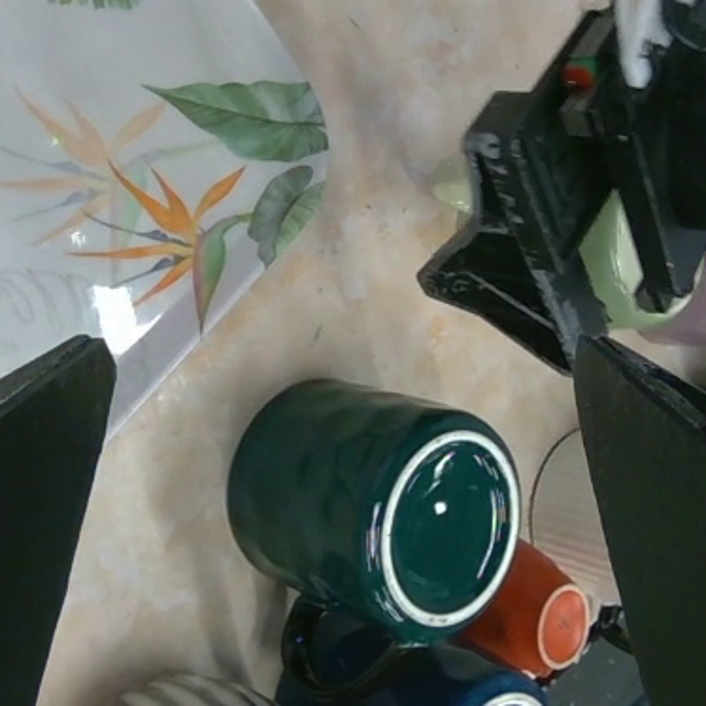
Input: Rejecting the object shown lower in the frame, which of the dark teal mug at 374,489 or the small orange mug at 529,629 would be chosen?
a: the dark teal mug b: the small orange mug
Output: a
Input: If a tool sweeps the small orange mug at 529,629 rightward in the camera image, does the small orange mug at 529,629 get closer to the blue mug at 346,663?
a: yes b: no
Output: b
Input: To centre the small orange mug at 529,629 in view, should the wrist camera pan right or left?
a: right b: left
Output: a
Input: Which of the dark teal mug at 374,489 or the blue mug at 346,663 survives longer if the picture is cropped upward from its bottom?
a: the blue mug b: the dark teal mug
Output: b
